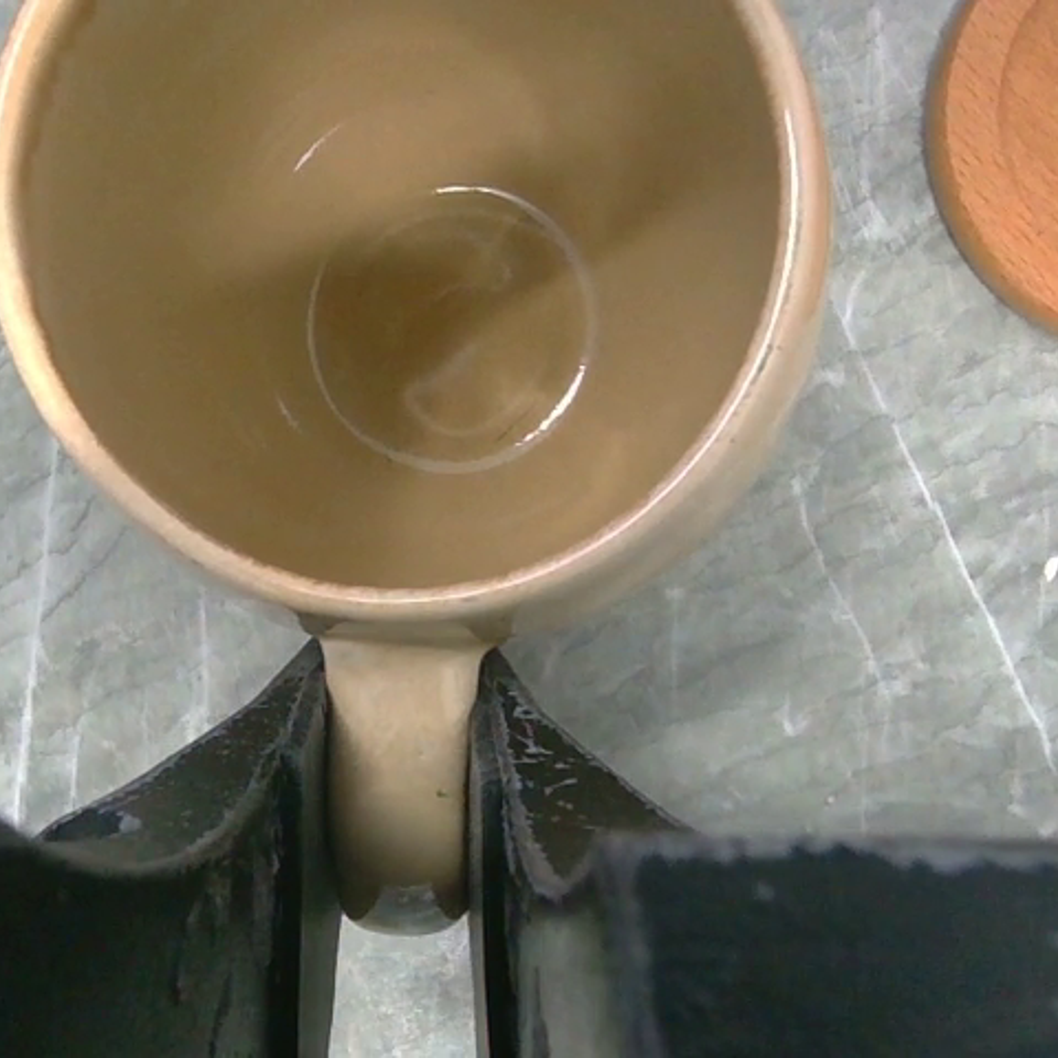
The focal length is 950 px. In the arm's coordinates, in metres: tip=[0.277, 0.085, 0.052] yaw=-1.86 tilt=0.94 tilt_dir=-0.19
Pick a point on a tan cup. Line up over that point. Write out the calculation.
Tan cup: at (404, 241)
Where the gripper would land: (412, 646)
Error right in the picture ≈ -0.005 m
Error up in the picture ≈ 0.070 m
Picture right, in the arm's axes = (cos(yaw), sin(yaw)) = (cos(-1.86), sin(-1.86)) = (-0.285, -0.958)
Picture up, in the arm's axes = (-sin(yaw), cos(yaw)) = (0.958, -0.285)
Move = error right × picture right + error up × picture up = -0.005 × (-0.285, -0.958) + 0.070 × (0.958, -0.285) = (0.068, -0.015) m
Target = tip + move = (0.277, 0.085) + (0.068, -0.015) = (0.345, 0.070) m
Distance to move = √(0.068² + (-0.015)²) = 0.070 m
Already lined up (within 0.02 m)? 0.070 ≥ 0.02, so no
